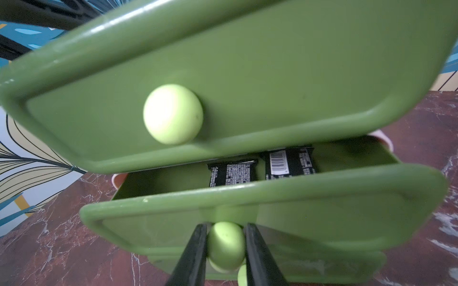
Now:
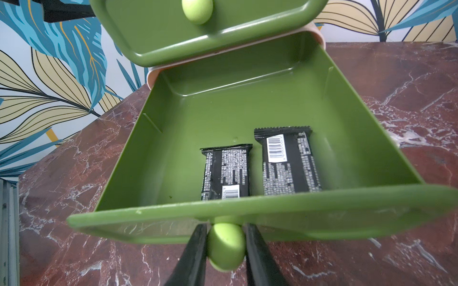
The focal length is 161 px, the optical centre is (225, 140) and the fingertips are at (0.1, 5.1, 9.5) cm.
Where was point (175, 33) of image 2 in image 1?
[145, 143]
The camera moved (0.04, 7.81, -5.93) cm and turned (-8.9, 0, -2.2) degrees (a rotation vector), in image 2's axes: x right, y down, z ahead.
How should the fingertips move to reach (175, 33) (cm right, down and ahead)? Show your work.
Same point in image 1: (145, 143)
Lens distortion: small, but non-square pixels can throw off triangulation
Depth by eye ~ 15.1 cm
Right of the camera ~ -4.6 cm
Down from the camera ~ -9.4 cm
From the fingertips = (right, down, depth) - fingertips = (-4.6, -9.4, 15.1) - (0.1, 5.1, 9.5) = (-4.7, -14.5, 5.6) cm
Between the fingers? no
